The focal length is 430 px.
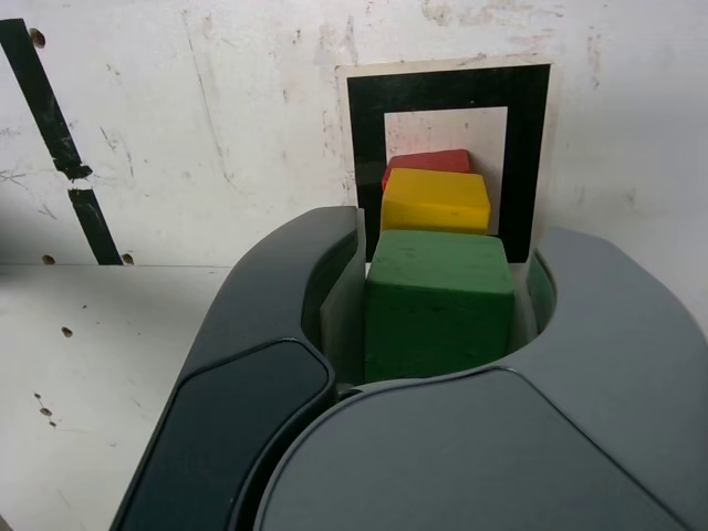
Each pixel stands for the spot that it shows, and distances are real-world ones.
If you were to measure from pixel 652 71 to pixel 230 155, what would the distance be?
8.41 inches

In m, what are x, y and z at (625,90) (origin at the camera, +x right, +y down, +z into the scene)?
(0.128, -0.082, 0.199)

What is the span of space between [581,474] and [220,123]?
9.32 inches

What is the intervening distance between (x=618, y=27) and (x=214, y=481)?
23.0cm

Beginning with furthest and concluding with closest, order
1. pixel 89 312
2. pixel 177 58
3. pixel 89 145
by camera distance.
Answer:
1. pixel 89 312
2. pixel 89 145
3. pixel 177 58

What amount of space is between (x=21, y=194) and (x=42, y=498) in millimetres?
397

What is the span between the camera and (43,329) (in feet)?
1.144

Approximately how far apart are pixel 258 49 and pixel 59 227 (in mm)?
191

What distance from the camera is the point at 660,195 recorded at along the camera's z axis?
219 mm

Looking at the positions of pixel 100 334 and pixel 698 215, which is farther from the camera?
pixel 100 334

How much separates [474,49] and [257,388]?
0.194m

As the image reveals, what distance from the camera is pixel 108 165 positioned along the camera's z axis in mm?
264

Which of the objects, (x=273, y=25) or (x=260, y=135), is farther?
(x=260, y=135)

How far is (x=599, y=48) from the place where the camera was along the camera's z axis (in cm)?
19.2

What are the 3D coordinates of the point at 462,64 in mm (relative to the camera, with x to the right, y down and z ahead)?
(54, -96, 205)

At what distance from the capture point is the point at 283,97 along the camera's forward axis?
8.91 inches

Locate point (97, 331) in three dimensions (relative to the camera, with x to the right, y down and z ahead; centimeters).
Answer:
(-20.0, 5.2, 34.0)

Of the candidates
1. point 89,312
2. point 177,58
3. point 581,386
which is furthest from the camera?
point 89,312

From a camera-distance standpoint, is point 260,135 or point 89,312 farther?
point 89,312

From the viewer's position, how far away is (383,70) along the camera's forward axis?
21.2 cm

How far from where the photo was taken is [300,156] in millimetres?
241

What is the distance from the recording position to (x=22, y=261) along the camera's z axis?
0.316 meters

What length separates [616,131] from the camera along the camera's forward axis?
0.682 feet
